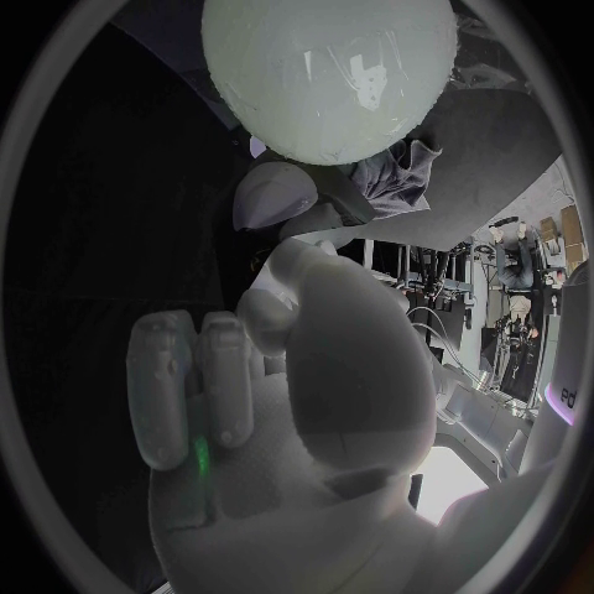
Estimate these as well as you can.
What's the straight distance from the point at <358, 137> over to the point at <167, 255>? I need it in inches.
I get 22.3 inches.
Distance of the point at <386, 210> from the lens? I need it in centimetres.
38.6 centimetres or so.
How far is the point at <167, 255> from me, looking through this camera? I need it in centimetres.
It's about 43.3 centimetres away.
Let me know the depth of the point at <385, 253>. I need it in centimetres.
Around 217.0 centimetres.
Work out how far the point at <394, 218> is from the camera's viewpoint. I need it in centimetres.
About 42.4 centimetres from the camera.
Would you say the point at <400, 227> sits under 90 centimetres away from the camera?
yes
